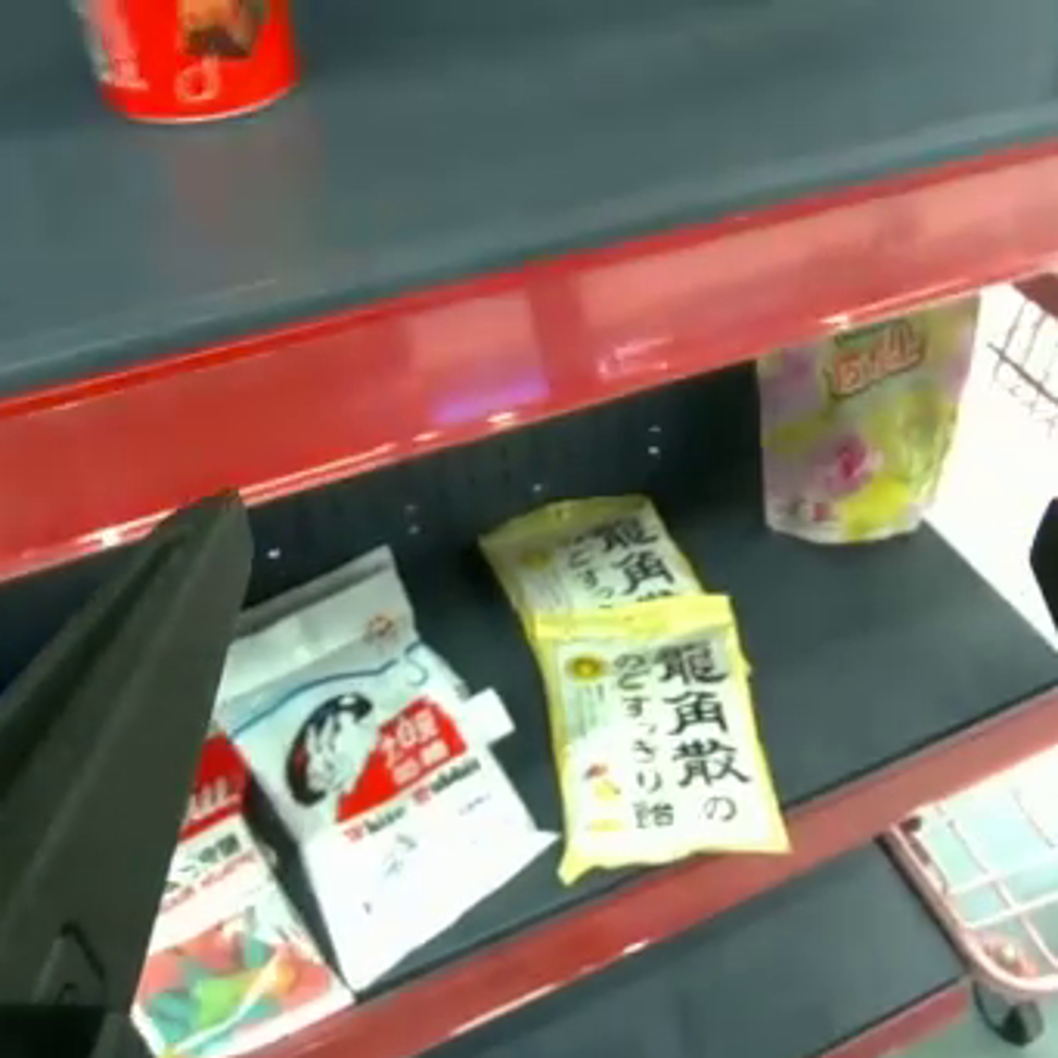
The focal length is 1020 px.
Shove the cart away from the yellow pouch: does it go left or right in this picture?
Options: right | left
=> right
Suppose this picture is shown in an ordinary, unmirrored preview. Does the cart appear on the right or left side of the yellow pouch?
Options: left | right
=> right
